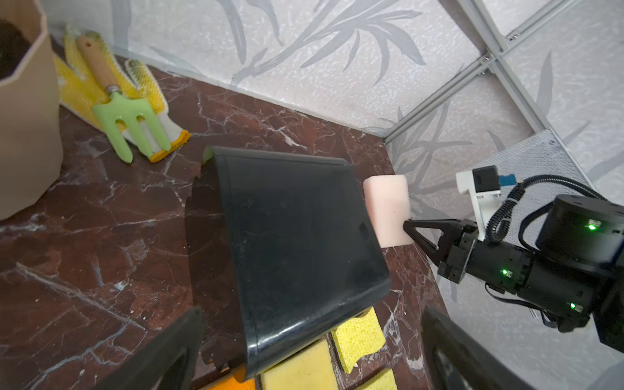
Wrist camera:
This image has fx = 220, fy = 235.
**Calculate the end-effector-frame translation, excluding approach, that aligns the gripper with the yellow-dotted glove at (81,92). Give it in cm. A rough figure will do.**
33 left, 7 up

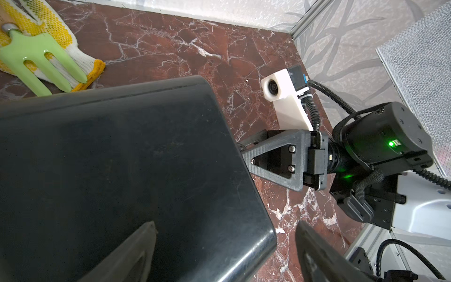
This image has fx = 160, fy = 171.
**Calculate the end-effector-frame translation, excluding approach, that aligns the gripper with the yellow-dotted glove at (46,21). Give it in cm. A rough figure will do.**
29 left, 13 up

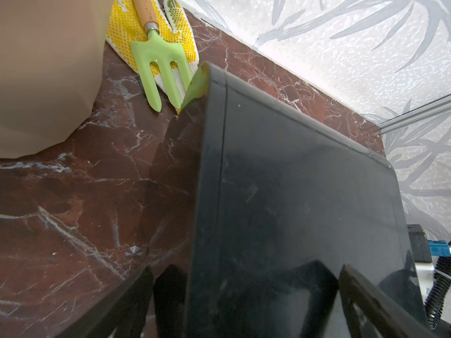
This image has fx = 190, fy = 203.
**Calculate the end-effector-frame translation, excluding approach, that aligns the gripper with the green hand fork at (156,51). Give it in cm. A rough figure will do.**
12 left, 10 up

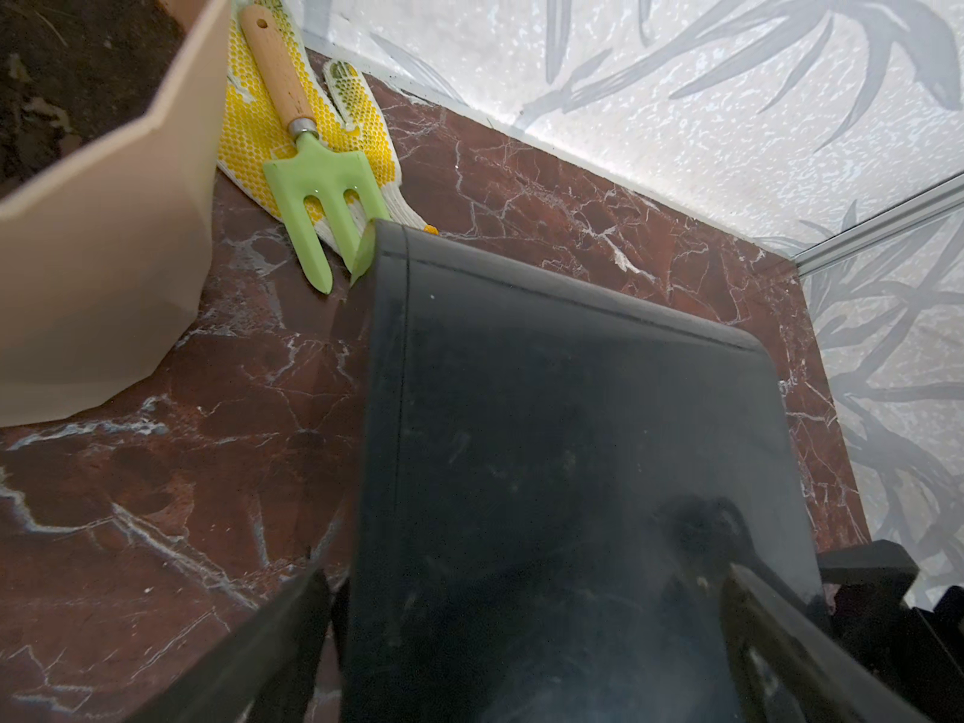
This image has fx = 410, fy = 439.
**Calculate the end-effector-frame translation, excluding approach, that aligns the gripper with the green garden fork at (318,174). Give it in cm. A rough figure will do.**
14 left, 7 up

